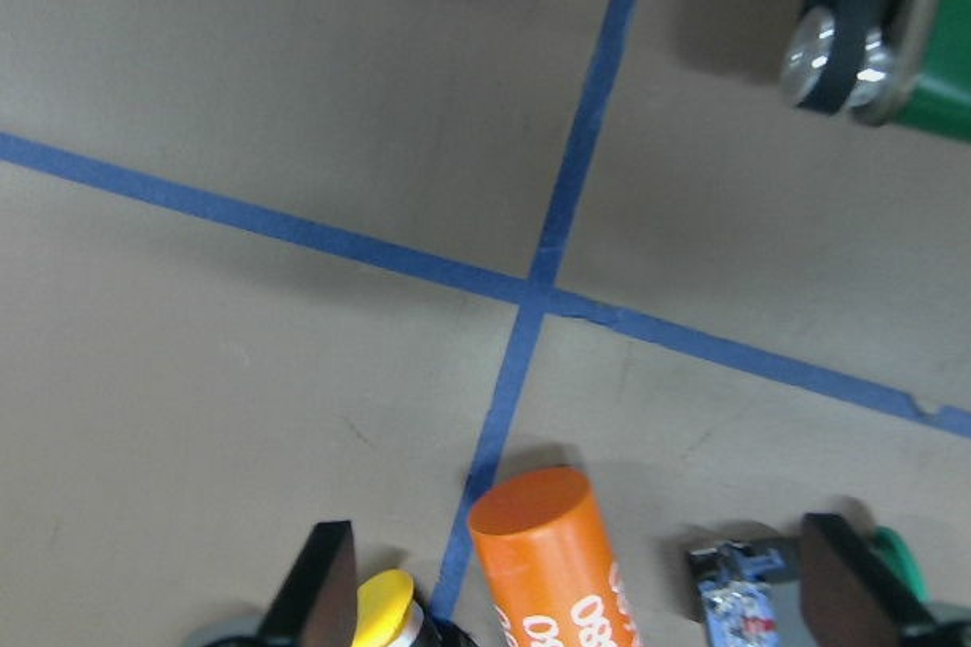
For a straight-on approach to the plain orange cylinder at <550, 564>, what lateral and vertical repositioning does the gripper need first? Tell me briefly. About 0.0 cm left and 4.9 cm down.
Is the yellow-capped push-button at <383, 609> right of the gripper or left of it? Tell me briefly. The yellow-capped push-button at <383, 609>? left.
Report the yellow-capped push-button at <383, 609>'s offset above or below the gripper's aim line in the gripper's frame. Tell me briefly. 7.6 cm down in the tool frame.
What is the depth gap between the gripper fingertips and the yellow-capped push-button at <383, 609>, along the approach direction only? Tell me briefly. 9.9 cm forward.
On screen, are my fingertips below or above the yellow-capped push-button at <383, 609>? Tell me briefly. The fingertips appear above the yellow-capped push-button at <383, 609> in the photo.
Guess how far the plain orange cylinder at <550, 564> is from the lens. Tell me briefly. 24.4 cm from the camera.
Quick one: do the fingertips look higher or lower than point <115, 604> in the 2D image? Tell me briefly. In the 2D image, the fingertips appear higher than point <115, 604>.
